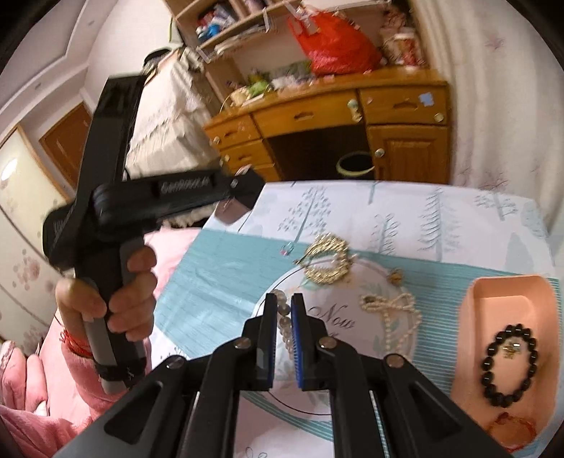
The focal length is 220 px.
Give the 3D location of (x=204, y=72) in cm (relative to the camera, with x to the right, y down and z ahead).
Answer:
(-46.8, -96.1, 103.6)

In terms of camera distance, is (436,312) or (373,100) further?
(373,100)

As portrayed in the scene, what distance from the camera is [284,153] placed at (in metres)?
1.166

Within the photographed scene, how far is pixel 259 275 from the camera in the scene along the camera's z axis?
324 millimetres

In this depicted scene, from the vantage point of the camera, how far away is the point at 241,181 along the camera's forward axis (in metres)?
0.195

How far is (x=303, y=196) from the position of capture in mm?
410

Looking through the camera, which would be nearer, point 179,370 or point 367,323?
point 179,370

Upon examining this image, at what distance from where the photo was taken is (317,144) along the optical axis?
1.355 meters

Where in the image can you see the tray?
(513, 311)

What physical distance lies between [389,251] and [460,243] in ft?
0.346

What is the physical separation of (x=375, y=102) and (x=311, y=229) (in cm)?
64.4

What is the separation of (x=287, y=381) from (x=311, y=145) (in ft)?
4.533

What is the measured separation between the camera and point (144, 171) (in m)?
1.488

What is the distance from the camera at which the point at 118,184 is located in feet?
0.279

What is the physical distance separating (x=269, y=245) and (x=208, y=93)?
4.130 ft

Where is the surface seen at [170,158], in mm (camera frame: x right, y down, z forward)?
(-716, -464, 1248)

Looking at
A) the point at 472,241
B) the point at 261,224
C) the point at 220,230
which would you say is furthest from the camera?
the point at 220,230

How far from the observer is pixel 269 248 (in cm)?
35.4
